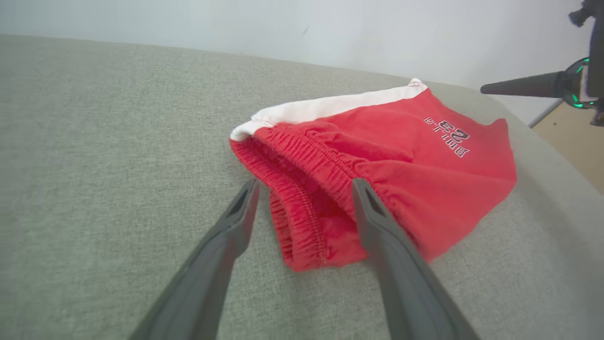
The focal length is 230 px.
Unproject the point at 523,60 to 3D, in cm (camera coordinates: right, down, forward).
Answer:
(68.8, -37.3, 67.7)

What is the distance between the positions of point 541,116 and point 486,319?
133.0 centimetres

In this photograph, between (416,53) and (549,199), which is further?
(416,53)

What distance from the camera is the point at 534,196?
0.271 m

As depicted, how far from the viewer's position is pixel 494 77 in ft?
2.282

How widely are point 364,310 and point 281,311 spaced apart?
5.0cm

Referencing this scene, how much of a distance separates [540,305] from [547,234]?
0.321ft

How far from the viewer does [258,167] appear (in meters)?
0.142

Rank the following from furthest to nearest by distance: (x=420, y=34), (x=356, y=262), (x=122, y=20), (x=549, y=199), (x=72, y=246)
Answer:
(x=420, y=34) → (x=122, y=20) → (x=549, y=199) → (x=356, y=262) → (x=72, y=246)

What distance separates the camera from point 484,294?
0.547 feet

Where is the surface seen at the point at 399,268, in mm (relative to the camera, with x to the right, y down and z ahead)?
(28, 26, 66)

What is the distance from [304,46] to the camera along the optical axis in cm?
46.2

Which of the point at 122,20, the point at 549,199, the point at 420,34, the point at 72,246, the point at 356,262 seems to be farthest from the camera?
the point at 420,34

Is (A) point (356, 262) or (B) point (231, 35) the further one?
(B) point (231, 35)

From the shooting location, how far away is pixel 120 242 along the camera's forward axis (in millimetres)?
115

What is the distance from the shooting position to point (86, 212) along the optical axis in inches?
4.65

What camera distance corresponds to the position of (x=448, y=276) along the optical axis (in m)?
0.164

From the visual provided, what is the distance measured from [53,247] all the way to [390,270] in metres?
0.152

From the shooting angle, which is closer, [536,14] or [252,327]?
[252,327]

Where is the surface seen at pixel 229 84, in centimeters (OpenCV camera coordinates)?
(-7.3, -9.5, 22.8)

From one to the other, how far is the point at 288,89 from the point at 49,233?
224mm

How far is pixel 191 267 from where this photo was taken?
0.063 metres

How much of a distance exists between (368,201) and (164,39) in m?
0.457
